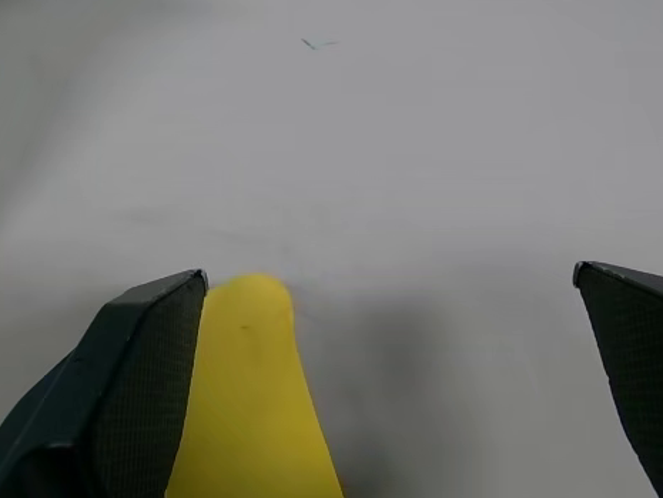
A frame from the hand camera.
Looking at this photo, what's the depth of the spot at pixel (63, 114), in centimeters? I'd estimate 15.1 centimeters.
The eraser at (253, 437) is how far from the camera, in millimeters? Estimated at 103 millimeters.
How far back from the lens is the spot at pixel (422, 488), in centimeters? The camera is 11.1 centimeters from the spot at pixel (422, 488).
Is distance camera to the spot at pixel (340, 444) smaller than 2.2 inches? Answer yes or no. no
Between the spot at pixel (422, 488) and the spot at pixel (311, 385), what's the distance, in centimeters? I'd say 3.0 centimeters.
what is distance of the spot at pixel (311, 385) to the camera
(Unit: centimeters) Approximately 12.2 centimeters.
